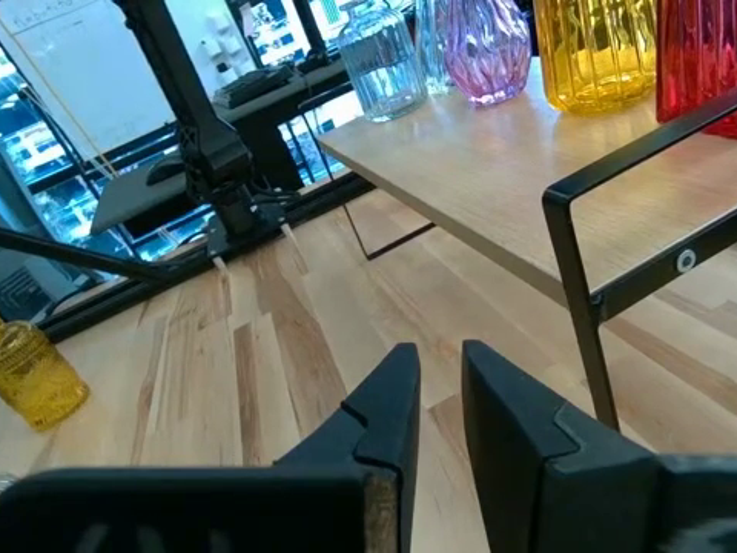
- Which word wrongly describes where the ribbed purple vase located at [490, 48] is relative to the red vase located at [728, 39], left or right?
a. right b. left
- a. right
- Would tapping the ribbed purple vase located at [490, 48] from the left move it closer to the middle of the image?
a. no b. yes
- a. no
- If the red vase located at [728, 39] and the ribbed purple vase located at [490, 48] swapped places, would the red vase located at [728, 39] end up closer to the camera than it is now?
a. yes b. no
- b. no
- Does reaching the ribbed purple vase located at [490, 48] with the camera take a longer move than reaching the red vase located at [728, 39]?
a. no b. yes
- b. yes
